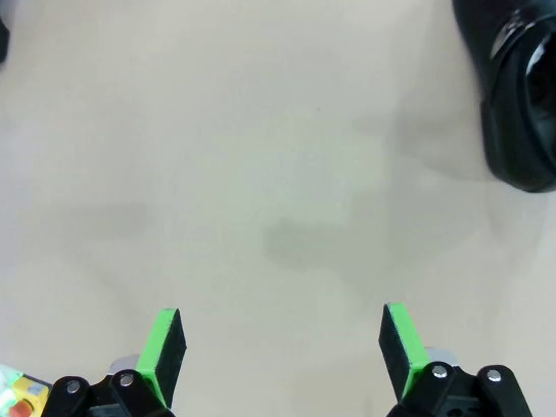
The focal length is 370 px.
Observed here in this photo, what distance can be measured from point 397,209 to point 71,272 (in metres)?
0.333

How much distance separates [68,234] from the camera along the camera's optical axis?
1.125 ft

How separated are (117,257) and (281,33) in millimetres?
260

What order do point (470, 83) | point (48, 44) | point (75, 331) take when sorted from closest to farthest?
point (470, 83)
point (48, 44)
point (75, 331)

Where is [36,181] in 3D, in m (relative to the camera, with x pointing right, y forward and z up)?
(-0.260, 0.339, 0.029)

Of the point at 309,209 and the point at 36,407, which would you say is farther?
the point at 36,407

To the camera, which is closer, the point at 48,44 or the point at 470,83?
the point at 470,83

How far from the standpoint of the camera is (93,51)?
31.3 cm

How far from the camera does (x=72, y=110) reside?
324 millimetres

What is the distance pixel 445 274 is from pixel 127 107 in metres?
0.330

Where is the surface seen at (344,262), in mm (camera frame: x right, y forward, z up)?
(58, 317, -47)

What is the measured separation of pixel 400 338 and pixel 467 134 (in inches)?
9.67

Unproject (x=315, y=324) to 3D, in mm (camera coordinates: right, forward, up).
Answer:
(34, 328, -107)

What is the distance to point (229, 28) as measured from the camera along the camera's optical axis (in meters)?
0.298

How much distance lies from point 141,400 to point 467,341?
1.091 feet

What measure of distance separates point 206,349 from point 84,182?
20.6cm

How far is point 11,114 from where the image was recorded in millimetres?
332

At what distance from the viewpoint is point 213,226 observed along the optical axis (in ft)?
1.065

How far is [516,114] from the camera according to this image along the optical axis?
8.57 inches

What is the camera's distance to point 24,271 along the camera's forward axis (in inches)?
14.09

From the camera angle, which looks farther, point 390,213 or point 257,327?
point 257,327

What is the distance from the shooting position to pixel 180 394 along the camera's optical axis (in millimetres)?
357

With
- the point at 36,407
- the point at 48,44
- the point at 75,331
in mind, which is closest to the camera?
the point at 48,44
